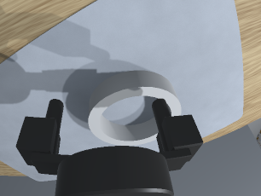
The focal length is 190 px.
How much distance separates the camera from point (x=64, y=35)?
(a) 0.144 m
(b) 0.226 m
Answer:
a
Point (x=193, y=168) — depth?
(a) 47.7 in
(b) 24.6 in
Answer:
b
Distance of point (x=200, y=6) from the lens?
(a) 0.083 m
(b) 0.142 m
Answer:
b
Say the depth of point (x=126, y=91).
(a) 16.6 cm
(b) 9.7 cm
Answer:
a
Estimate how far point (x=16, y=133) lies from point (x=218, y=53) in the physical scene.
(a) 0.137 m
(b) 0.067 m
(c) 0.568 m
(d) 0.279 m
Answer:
d
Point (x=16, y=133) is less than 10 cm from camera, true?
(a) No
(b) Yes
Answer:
a
